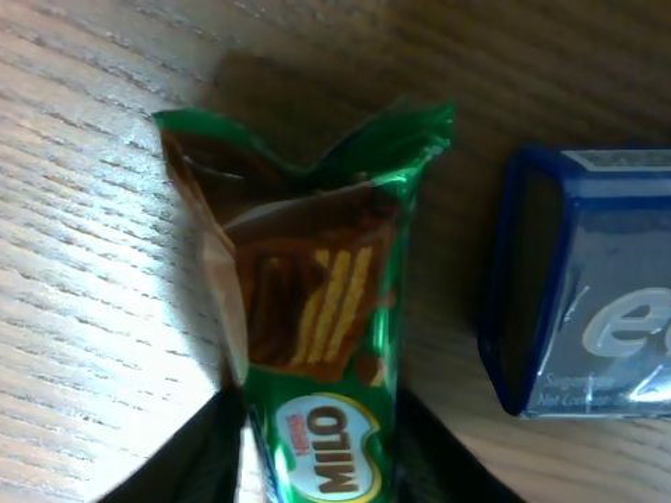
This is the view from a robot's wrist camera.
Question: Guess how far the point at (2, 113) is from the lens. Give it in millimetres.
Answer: Approximately 66 mm.

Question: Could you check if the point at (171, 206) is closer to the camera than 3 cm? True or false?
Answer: False.

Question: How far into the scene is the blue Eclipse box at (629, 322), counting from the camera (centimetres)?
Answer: 6 cm.

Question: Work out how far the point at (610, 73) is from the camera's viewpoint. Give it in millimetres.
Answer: Somewhere near 68 mm.

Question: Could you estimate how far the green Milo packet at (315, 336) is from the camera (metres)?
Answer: 0.07 m, roughly.

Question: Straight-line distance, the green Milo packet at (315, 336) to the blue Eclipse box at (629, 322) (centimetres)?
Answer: Roughly 4 cm.

